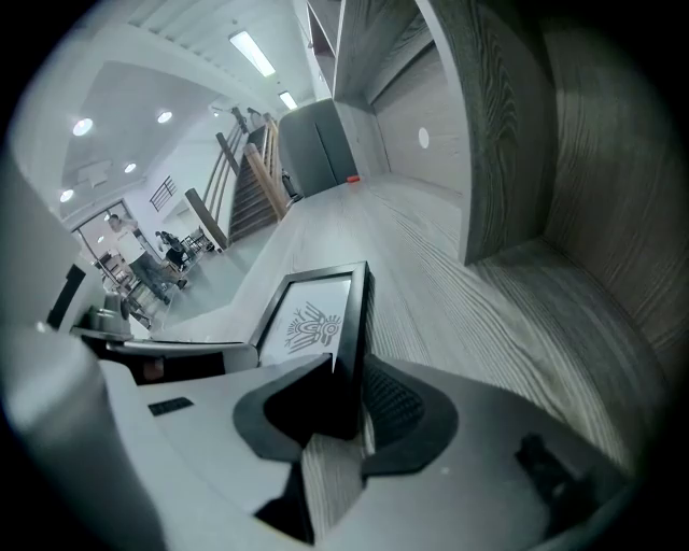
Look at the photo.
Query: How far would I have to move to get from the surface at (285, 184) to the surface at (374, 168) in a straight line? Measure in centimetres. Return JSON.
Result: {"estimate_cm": 352.7}
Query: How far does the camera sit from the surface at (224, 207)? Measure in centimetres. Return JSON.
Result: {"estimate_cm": 279.2}
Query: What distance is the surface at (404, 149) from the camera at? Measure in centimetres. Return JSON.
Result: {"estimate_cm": 40.0}
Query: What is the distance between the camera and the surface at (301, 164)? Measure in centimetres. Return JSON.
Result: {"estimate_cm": 66.5}
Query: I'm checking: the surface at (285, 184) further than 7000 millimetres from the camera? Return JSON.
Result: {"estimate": false}
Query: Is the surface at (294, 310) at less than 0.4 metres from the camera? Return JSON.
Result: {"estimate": true}
